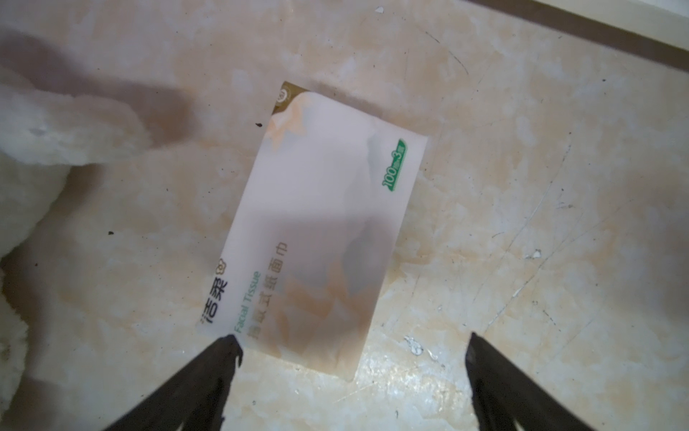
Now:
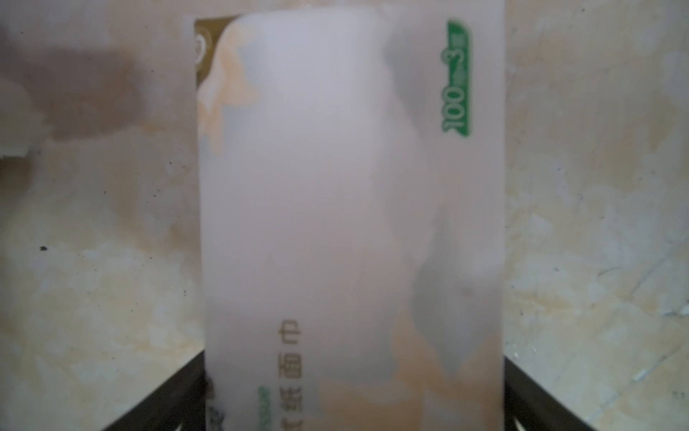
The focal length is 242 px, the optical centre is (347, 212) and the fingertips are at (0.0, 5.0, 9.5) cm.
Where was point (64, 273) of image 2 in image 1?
[129, 251]
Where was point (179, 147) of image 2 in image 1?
[229, 158]
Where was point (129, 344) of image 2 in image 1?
[184, 303]
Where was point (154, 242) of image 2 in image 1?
[208, 226]
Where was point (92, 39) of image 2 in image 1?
[160, 78]
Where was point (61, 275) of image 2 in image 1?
[126, 253]
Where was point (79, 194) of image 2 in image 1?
[144, 190]
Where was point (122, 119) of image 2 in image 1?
[182, 135]
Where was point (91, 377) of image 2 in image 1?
[150, 331]
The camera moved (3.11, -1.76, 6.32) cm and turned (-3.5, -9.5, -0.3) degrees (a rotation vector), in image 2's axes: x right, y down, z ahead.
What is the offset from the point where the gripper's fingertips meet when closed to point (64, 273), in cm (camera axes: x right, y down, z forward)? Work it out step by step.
In image 1: (129, 251)
Lens distortion: small
Without the rotation = (129, 251) rotated by (3.5, 9.5, 0.3) degrees = (194, 231)
Shift in x = 194 - 64 = 130 px
Pixels from centre = 194 - 347 = -153 px
Depth = (focal length * move right - pixels from centre * move ahead) / shift = (242 * 3.11 - (-153) * 6.32) / 130 = (752.62 - (-966.96)) / 130 = 1719.58 / 130 = 13.2 cm
Right of the camera ≈ -15.6 cm
Down from the camera ≈ 3.1 cm
From the fingertips = (right, down, depth) - fingertips = (-15.6, 3.1, 13.2) - (0.0, 5.0, 9.5) = (-15.6, -1.9, 3.7) cm
Is that point where the fingertips would close? no
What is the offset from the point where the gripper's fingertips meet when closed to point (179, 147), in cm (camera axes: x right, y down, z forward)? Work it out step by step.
In image 1: (229, 158)
Lens distortion: small
Without the rotation = (229, 158) rotated by (3.5, 9.5, 0.3) degrees = (274, 146)
Shift in x = 274 - 179 = 95 px
Pixels from centre = 274 - 347 = -73 px
Depth = (focal length * move right - pixels from centre * move ahead) / shift = (242 * 3.11 - (-73) * 6.32) / 95 = (752.62 - (-461.36)) / 95 = 1213.98 / 95 = 12.8 cm
Right of the camera ≈ -9.0 cm
Down from the camera ≈ -3.2 cm
From the fingertips = (right, down, depth) - fingertips = (-9.0, -3.2, 12.8) - (0.0, 5.0, 9.5) = (-9.0, -8.2, 3.3) cm
Is that point where the fingertips would close? no
